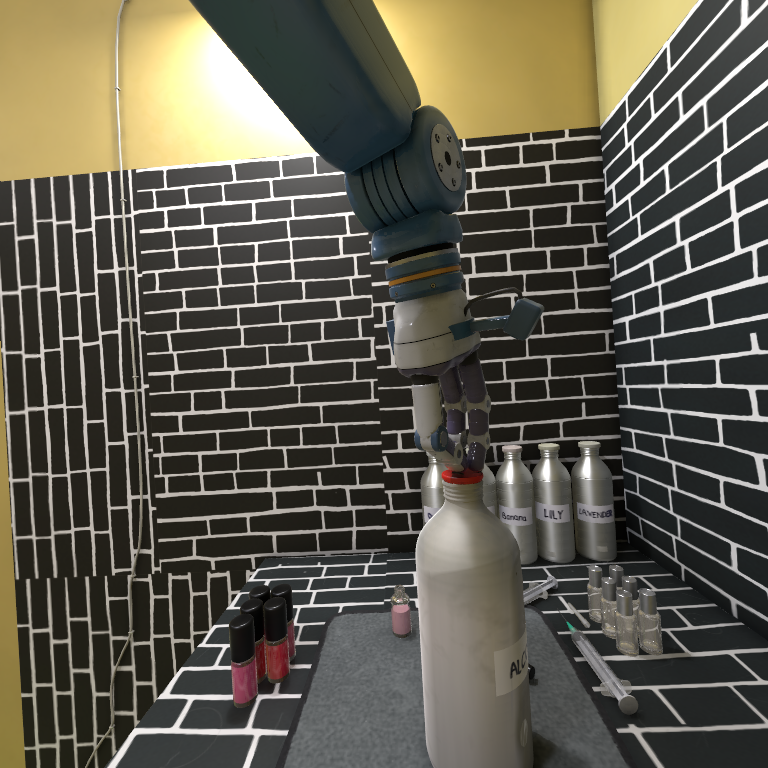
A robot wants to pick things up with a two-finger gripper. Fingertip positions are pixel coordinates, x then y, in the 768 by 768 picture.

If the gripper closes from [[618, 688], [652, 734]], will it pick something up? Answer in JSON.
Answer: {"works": false, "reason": "blocked"}

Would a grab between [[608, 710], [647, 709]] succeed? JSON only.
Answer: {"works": true}

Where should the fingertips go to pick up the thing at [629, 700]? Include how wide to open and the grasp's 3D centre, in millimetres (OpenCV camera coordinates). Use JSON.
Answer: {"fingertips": [[600, 711], [654, 708]], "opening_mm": 52, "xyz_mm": [240, 321, 349]}

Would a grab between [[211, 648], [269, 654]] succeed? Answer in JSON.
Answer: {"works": true}

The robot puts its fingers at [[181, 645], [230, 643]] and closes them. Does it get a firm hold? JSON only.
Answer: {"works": false, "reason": "finger_hits_object"}

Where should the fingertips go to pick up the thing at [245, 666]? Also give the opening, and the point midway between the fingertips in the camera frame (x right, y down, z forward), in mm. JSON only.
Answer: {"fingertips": [[219, 655], [265, 640]], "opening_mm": 47, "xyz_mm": [-156, 292, 393]}

